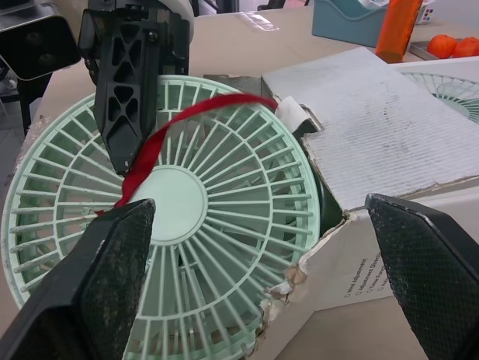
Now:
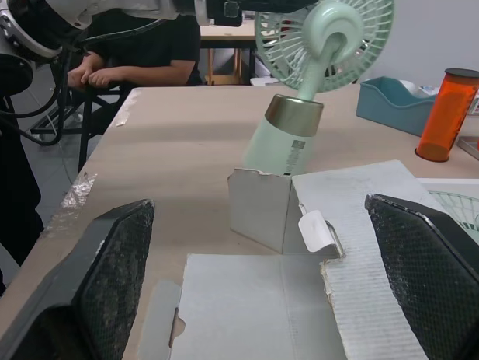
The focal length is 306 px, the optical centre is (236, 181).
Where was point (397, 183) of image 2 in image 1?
[363, 68]
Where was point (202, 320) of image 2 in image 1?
hidden
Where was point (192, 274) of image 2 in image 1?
hidden
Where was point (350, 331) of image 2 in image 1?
[337, 182]
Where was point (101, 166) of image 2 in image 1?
[53, 109]
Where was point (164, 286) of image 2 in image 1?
hidden
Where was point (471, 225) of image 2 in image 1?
[432, 94]
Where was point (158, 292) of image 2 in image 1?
hidden
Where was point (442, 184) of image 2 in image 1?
[403, 67]
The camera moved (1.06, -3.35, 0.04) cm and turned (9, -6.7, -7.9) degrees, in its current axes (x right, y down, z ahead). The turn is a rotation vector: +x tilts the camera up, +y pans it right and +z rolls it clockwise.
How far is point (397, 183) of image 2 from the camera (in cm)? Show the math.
Match in image 1: (363, 68)
Lens distortion: small
Corrected for the turn = (363, 68) rotated by (-9, 6.7, 7.9) degrees = (413, 136)
Shift in y = 136 − 183 = -47 px
Pixels from centre = 136 − 181 = -45 px
Depth = (focal length × move down − pixels from centre × move ahead) / shift = (306 × (-3.35) − (-45) × 0.04) / (-47) = (-1025.1 − (-1.8)) / (-47) = -1023.3 / (-47) = 21.8 cm
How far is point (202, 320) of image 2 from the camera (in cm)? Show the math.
Match in image 1: hidden, so can't triangulate
Depth by eye ≈ 21.2 cm
